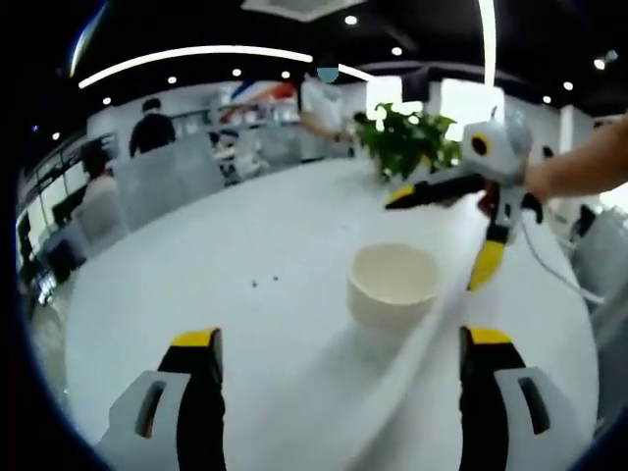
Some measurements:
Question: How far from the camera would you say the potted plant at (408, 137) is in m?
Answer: About 0.509 m.

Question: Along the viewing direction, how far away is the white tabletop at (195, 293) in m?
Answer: The white tabletop at (195, 293) sits about 0.272 m away.

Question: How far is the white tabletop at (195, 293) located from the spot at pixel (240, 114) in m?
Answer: About 5.312 m.

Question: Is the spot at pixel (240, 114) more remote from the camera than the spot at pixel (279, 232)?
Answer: yes

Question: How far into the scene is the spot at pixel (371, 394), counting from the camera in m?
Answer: I'd estimate 0.161 m.

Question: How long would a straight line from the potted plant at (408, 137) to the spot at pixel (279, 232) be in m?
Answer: Just about 0.428 m.

